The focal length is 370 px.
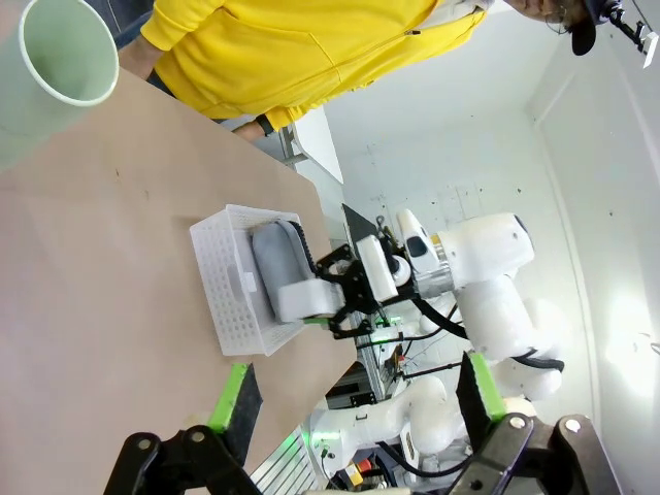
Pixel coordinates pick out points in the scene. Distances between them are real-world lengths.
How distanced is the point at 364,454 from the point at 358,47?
1.131 m

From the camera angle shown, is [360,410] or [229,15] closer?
[229,15]

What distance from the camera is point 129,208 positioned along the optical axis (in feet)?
1.326

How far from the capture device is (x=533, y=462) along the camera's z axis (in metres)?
0.080

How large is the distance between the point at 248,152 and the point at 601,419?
154.97 inches

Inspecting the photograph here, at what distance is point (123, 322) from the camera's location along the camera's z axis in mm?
355

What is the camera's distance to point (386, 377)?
2145 mm

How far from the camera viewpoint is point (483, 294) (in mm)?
495

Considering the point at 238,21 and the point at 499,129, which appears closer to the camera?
the point at 238,21

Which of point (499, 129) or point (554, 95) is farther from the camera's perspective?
point (499, 129)

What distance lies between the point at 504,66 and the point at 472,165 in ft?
3.542

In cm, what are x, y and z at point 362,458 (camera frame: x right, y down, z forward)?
(10.5, 66.3, 108.1)

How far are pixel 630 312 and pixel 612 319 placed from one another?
288mm

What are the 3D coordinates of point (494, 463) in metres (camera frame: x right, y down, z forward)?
(0.037, 0.047, 0.069)

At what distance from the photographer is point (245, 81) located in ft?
2.088

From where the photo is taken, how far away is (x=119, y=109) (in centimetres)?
41.3

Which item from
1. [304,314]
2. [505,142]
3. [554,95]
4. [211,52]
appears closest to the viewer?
[304,314]

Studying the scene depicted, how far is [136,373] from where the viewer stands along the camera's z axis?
1.149 feet

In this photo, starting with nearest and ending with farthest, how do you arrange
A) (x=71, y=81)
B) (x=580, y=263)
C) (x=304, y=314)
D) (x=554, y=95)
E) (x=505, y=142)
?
(x=71, y=81), (x=304, y=314), (x=554, y=95), (x=580, y=263), (x=505, y=142)

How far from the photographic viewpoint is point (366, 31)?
0.563m

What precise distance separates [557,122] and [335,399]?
115.01 inches

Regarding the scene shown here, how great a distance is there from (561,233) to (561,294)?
572 mm

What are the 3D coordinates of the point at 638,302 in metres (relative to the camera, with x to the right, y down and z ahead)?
(2.329, 0.372, 2.111)
